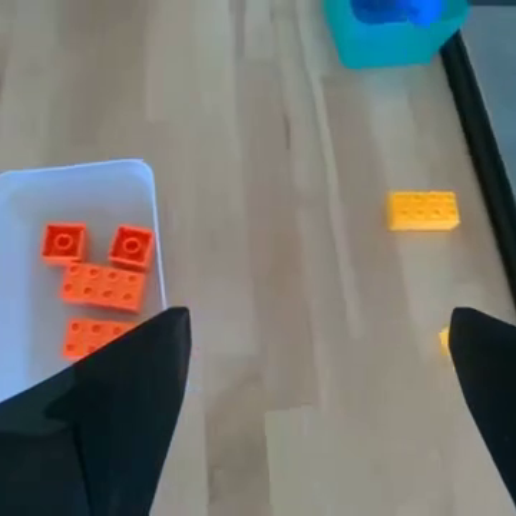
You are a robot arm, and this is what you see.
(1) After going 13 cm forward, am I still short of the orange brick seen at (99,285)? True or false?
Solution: true
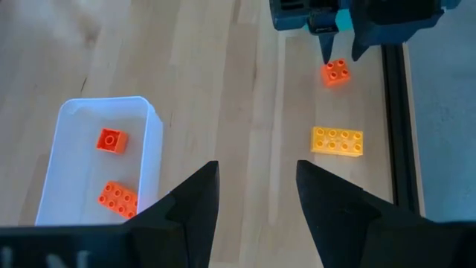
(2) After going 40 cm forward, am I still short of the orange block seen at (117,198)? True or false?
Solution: false
